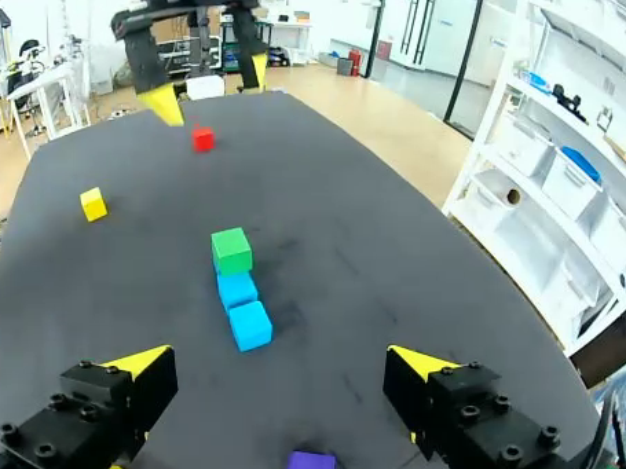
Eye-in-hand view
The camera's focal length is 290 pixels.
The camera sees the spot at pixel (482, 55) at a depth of 234.9 centimetres.
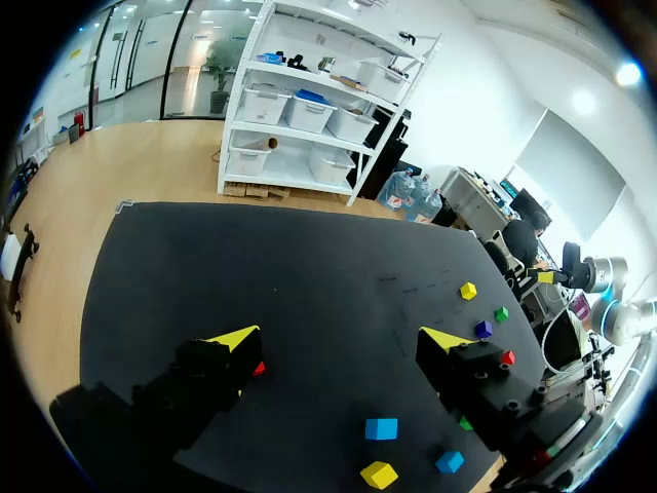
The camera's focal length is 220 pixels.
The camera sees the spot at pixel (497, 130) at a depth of 213.2 centimetres.
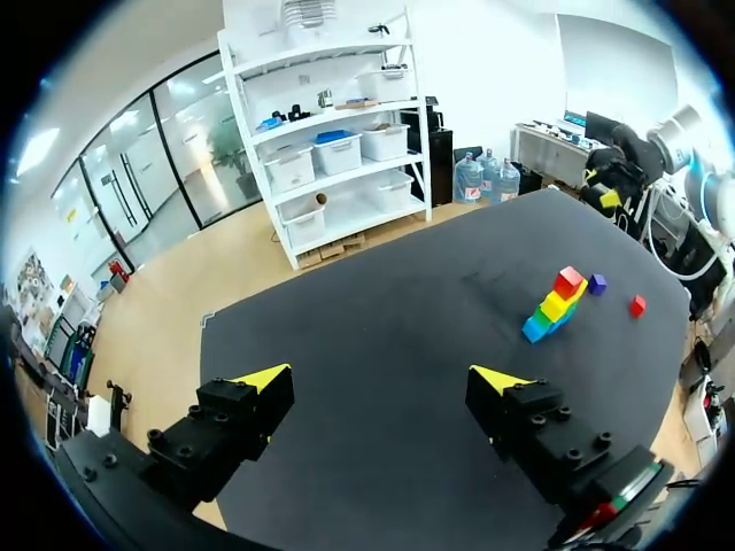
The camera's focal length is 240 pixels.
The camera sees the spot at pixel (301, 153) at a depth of 119.9 centimetres.
